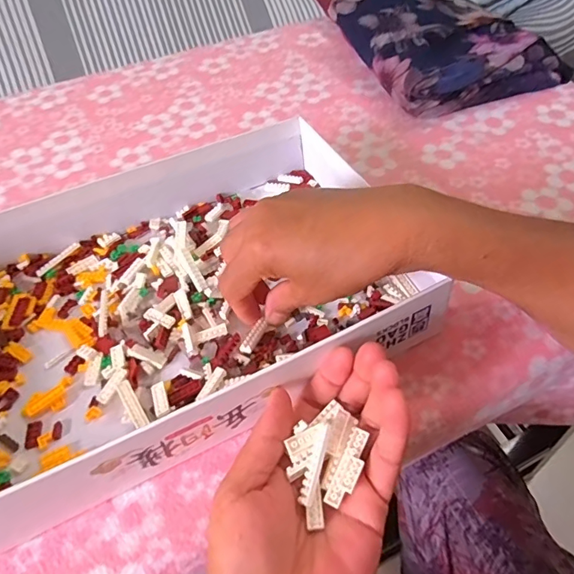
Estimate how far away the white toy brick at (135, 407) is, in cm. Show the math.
Opposite edges: (120, 382), (142, 427)
Physical span ~ 3.2 cm
Apparent span = sqrt((142 - 120)**2 + (427 - 382)**2) = 50 px
Focal length ~ 460 px
Distance = focal length * physical span / apparent span = 460 * 3.2 / 50 = 29.4 cm
